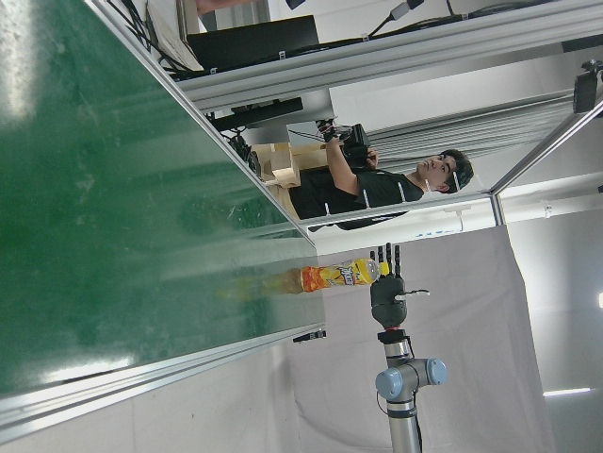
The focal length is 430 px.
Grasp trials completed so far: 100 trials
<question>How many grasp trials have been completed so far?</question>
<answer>A total of 100 trials have been completed so far.</answer>
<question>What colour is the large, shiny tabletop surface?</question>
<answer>Green.</answer>
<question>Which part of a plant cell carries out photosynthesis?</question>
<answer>Photosynthesis is carried out in the chloroplasts.</answer>
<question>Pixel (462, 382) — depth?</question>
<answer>~1.61 m</answer>
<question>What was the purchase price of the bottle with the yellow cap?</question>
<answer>Cannot be determined from the photo.</answer>
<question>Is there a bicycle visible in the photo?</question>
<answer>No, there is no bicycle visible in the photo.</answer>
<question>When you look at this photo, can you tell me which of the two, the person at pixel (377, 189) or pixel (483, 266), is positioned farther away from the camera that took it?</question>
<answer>The person at pixel (377, 189)</answer>
